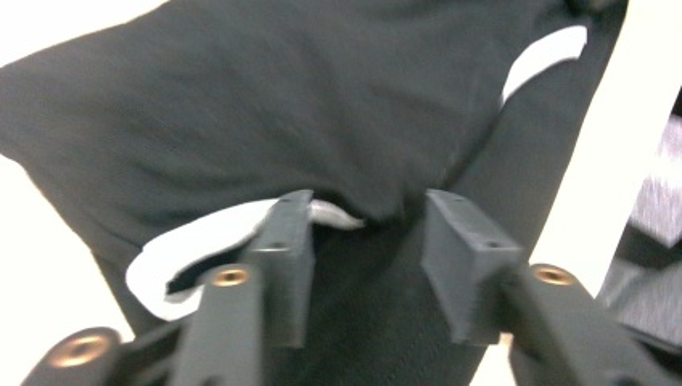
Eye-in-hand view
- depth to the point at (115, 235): 14.3 centimeters
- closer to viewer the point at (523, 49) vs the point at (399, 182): the point at (399, 182)
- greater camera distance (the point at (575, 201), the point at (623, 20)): the point at (623, 20)
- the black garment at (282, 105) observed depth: 18.8 centimeters
